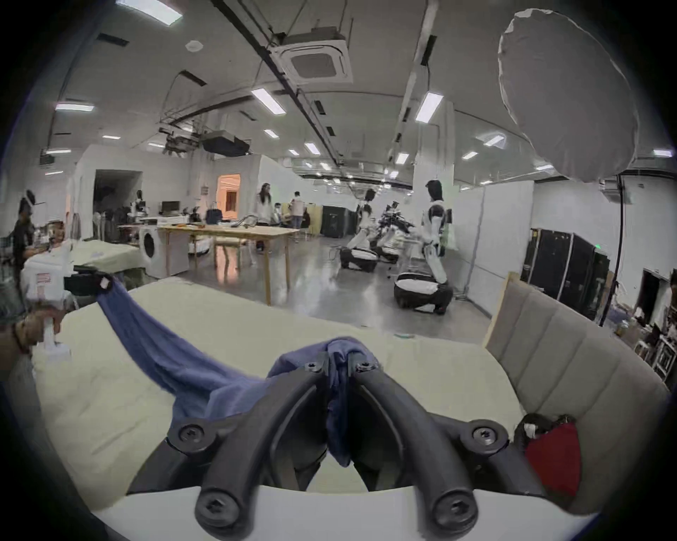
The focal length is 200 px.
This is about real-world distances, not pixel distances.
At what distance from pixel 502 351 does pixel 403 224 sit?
163.2 cm

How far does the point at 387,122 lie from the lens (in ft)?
18.81

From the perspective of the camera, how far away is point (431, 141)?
15.006 feet

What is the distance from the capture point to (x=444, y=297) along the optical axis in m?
2.04

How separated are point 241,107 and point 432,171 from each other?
683.3 cm

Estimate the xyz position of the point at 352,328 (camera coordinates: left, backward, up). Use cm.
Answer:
(-6.2, -88.2, -26.4)

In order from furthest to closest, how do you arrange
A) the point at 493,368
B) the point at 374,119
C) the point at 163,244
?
the point at 374,119
the point at 163,244
the point at 493,368

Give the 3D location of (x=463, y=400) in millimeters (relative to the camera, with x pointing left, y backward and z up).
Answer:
(-380, -447, -398)

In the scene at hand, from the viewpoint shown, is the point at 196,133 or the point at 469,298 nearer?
the point at 469,298

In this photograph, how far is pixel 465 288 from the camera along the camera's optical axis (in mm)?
2751

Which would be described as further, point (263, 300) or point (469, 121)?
point (469, 121)

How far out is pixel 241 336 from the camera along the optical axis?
27.06 inches

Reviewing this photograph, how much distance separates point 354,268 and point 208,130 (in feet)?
23.23

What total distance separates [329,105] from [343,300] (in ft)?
21.94

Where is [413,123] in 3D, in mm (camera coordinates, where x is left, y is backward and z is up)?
(-2418, -5059, 4791)

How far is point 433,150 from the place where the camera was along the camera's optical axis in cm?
463.2

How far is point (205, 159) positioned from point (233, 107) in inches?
87.07

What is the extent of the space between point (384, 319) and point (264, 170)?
261.23 inches

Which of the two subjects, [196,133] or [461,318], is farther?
[196,133]

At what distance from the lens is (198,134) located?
4.75 metres

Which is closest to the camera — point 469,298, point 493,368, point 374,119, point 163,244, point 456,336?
point 493,368

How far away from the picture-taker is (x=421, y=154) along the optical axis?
479.3cm

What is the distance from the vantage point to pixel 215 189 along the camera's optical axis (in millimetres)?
6352
